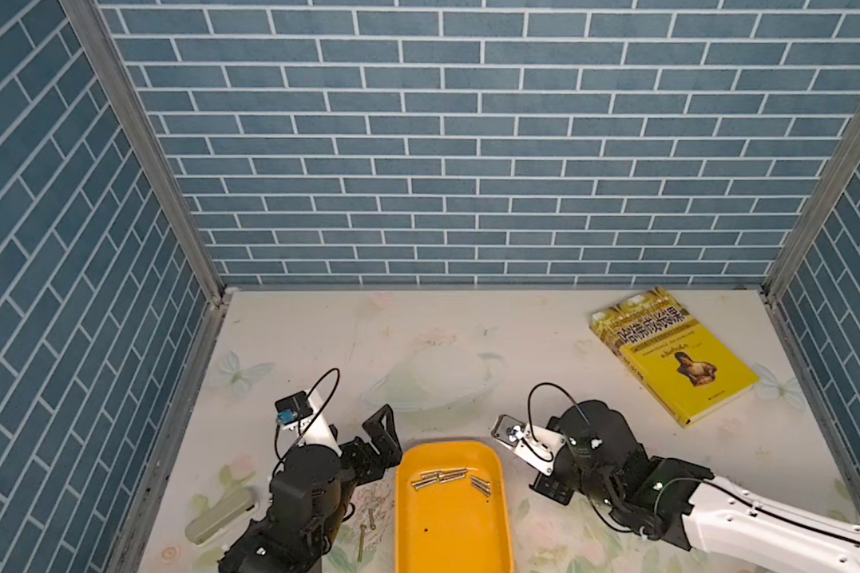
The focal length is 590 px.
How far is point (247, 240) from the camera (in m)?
1.177
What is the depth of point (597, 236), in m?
1.173
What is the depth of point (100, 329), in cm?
89.0
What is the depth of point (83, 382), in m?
0.851
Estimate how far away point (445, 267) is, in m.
1.241
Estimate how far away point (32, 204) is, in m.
0.753
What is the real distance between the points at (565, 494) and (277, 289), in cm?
80.0
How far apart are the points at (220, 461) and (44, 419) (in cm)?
26.8
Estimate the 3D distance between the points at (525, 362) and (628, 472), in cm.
49.9
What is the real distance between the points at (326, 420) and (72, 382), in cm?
40.4
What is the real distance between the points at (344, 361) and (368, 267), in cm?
23.2
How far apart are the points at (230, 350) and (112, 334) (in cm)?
22.8
